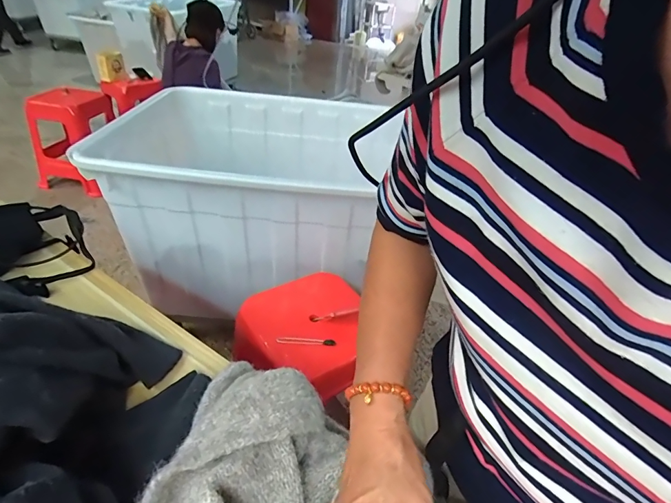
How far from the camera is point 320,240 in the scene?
1.08 m

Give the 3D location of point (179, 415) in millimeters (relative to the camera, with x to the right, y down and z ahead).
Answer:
(-192, 202, 478)

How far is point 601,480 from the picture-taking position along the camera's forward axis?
217 mm

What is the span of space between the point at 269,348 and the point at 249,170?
827mm

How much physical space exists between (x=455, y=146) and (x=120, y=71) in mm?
2664

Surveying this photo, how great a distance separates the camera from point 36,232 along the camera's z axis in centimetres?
74.8

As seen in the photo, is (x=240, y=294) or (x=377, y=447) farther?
(x=240, y=294)

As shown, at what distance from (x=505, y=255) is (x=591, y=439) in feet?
0.36

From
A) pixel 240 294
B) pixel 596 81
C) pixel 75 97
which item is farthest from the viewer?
pixel 75 97

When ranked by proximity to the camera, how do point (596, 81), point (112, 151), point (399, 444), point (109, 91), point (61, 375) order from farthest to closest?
point (109, 91) → point (112, 151) → point (61, 375) → point (399, 444) → point (596, 81)

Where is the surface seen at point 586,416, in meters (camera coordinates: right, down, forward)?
(0.136, 0.089, 0.210)

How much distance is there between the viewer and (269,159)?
1.52 meters

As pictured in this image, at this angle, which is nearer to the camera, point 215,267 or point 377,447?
point 377,447

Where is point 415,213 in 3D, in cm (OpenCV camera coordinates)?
(7.0, -3.3, 34.0)

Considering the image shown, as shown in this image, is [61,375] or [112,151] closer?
[61,375]

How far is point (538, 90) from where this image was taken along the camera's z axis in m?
0.19

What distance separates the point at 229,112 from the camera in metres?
1.47

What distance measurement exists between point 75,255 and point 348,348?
1.915 ft

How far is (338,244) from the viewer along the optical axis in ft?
3.59

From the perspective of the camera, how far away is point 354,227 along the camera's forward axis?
41.84 inches

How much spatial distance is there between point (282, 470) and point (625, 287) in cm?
36.4

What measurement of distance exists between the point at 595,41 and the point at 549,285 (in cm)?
11.2

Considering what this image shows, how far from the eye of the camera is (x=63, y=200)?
6.849ft
